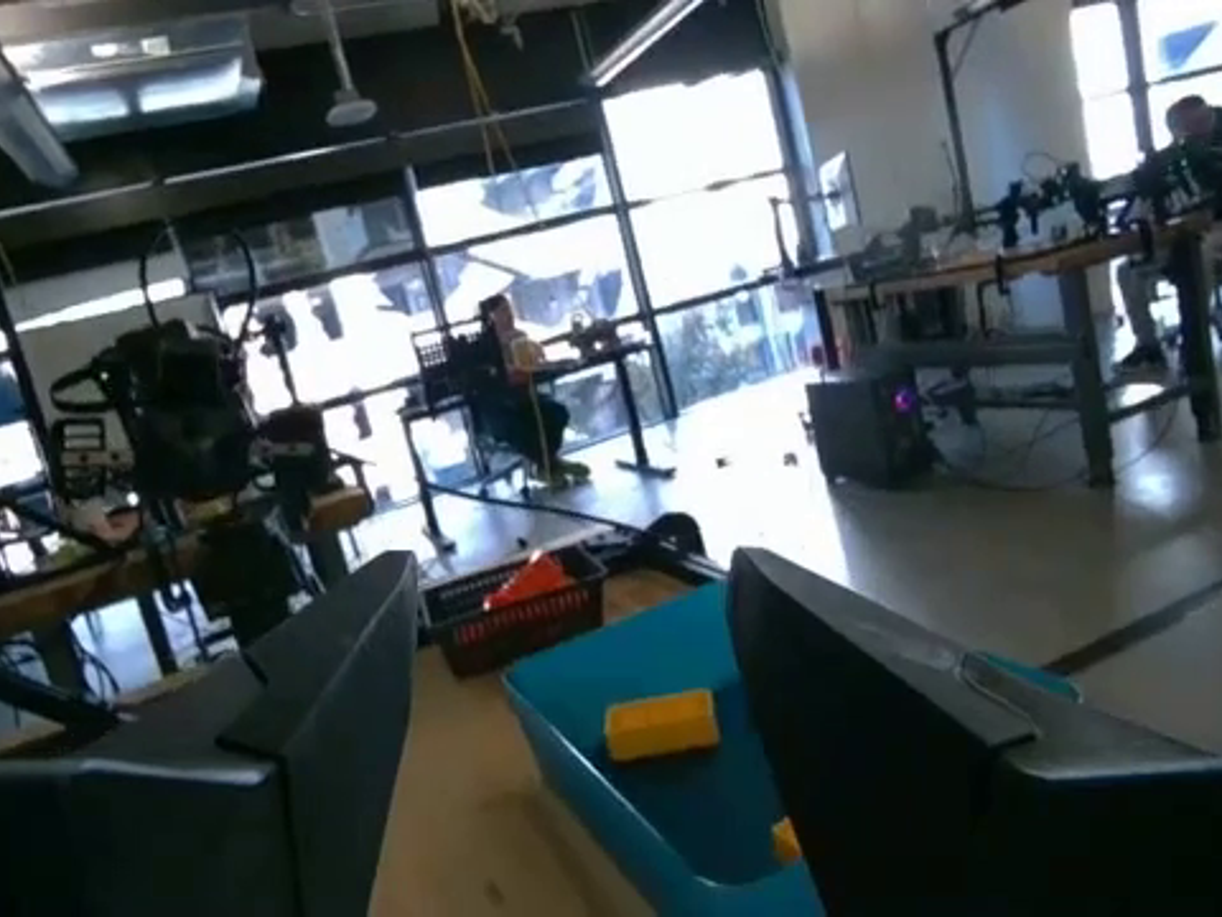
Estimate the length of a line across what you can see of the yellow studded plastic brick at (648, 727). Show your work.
Physical size ≈ 6.3 cm
Edges: (608, 734), (713, 717)
Size in pixels = √((713 − 608)² + (734 − 717)²) = 106 px
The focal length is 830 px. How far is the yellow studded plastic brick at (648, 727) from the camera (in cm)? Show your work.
Depth = focal length × physical size / size in pixels = 830 × 6.3 / 106 = 49.3 cm
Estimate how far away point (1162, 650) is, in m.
1.92
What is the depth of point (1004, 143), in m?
4.17
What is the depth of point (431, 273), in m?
4.57
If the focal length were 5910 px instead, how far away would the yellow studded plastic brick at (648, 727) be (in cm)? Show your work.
Depth = focal length × physical size / size in pixels = 5910 × 6.3 / 106 = 351.3 cm
